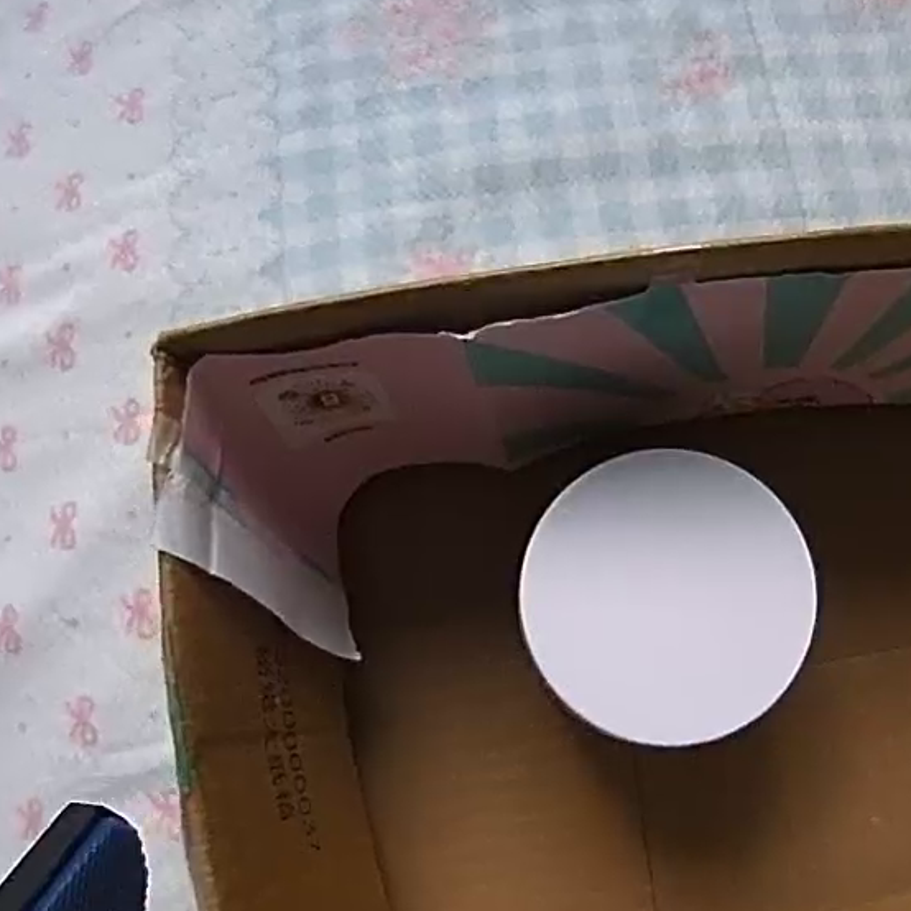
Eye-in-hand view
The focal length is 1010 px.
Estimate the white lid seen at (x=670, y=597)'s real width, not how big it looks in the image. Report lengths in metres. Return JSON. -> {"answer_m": 0.068}
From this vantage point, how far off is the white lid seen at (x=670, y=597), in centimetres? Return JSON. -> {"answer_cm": 22.9}
